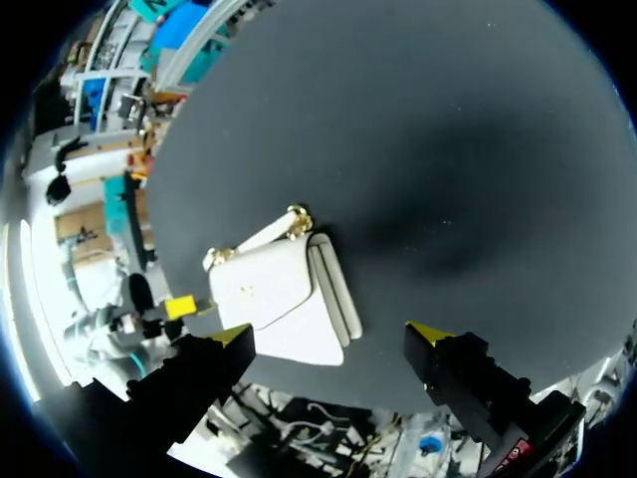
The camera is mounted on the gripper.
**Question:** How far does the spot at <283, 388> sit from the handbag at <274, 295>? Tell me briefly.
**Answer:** approx 29.5 cm

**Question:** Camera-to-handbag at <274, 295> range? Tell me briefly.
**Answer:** Roughly 20.9 cm from the viewpoint.

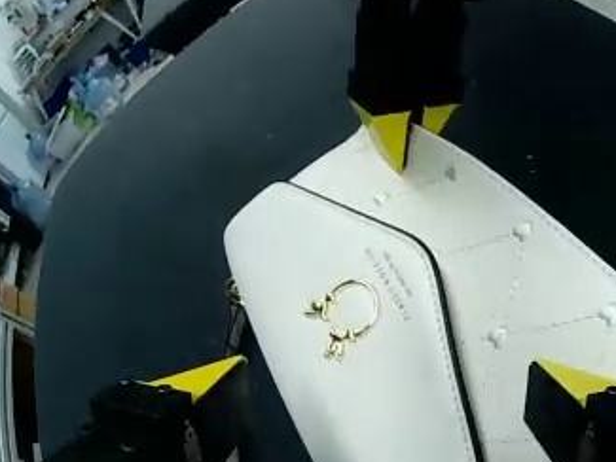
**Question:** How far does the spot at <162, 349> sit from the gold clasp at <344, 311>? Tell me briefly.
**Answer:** approx 18.5 cm

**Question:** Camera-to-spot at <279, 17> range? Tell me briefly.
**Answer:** Roughly 48.5 cm from the viewpoint.

